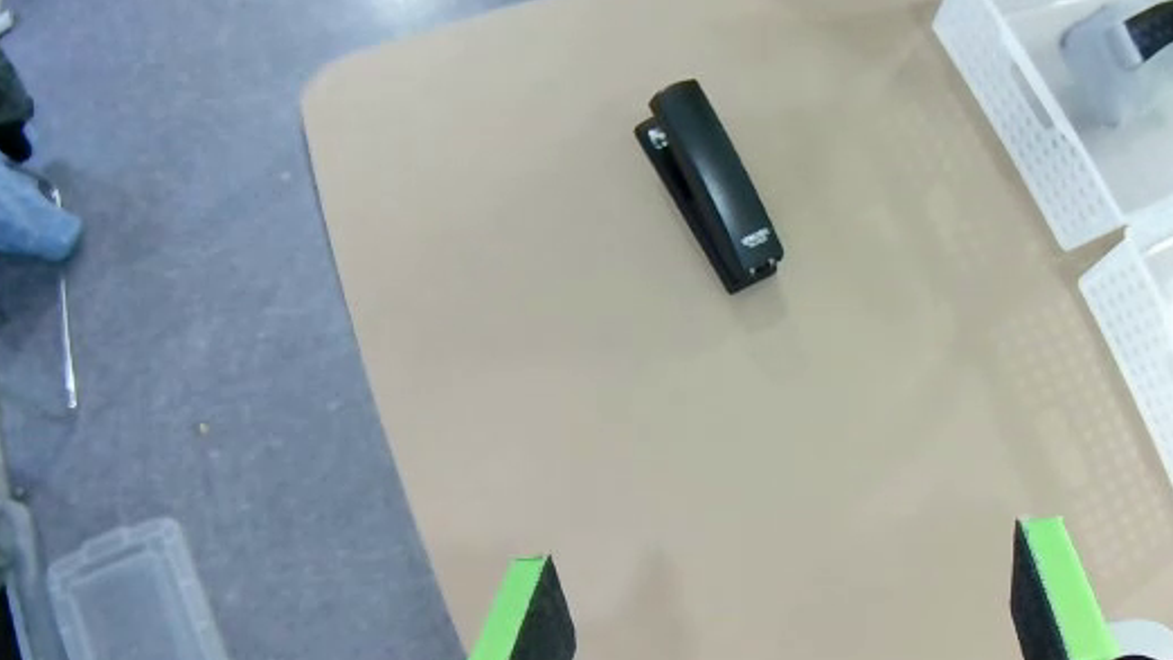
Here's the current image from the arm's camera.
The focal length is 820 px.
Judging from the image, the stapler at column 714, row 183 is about 12.0 centimetres long.
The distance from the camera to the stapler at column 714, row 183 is 43.4 centimetres.
